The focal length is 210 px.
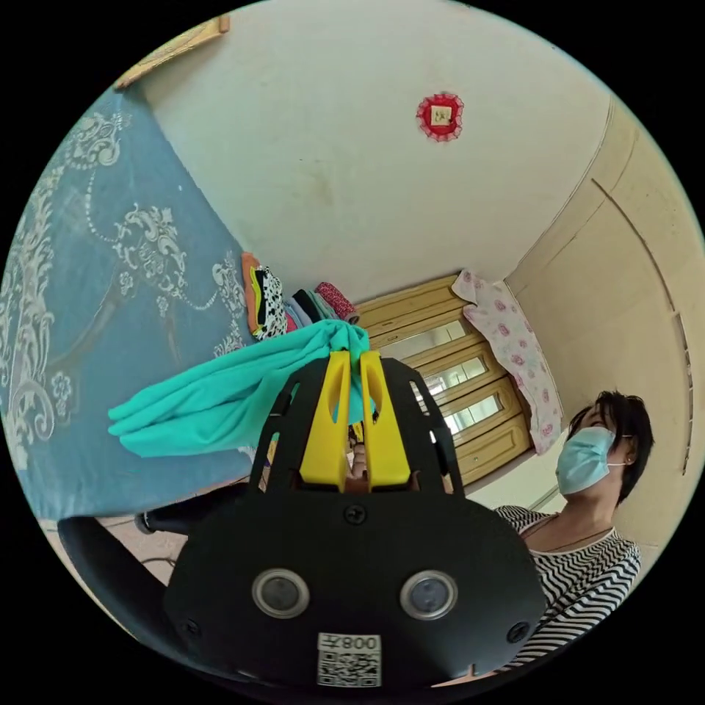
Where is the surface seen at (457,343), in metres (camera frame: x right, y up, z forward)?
(0.957, 0.136, 1.803)

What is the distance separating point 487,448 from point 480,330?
110.4 centimetres

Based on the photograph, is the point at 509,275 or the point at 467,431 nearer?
the point at 467,431

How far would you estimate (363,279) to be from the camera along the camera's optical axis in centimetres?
168.3

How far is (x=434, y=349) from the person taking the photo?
5.971 feet

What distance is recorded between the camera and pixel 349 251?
52.14 inches

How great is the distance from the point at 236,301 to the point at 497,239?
2269 millimetres

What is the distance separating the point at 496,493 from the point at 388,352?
1.858m

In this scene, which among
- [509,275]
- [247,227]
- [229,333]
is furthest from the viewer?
[509,275]

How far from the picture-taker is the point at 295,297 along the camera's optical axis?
4.531 feet

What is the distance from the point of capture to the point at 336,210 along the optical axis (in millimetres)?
969

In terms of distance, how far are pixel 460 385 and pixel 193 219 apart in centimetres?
210.6

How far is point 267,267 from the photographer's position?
948 mm

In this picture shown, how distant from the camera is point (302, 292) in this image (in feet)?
4.545

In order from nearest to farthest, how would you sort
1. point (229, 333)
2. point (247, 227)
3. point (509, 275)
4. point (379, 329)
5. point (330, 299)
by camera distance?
point (229, 333) < point (247, 227) < point (330, 299) < point (379, 329) < point (509, 275)

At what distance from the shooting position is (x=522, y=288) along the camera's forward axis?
88.76 inches

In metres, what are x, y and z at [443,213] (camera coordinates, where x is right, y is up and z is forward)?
(0.615, 1.014, 1.161)

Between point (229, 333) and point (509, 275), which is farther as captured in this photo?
point (509, 275)

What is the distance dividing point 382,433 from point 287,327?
1278 millimetres

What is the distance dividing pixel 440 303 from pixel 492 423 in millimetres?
1248

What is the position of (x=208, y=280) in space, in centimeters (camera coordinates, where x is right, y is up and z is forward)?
(-52.7, 27.8, 59.9)

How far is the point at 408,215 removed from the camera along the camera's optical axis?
1133 mm

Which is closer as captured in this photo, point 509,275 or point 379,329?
point 379,329
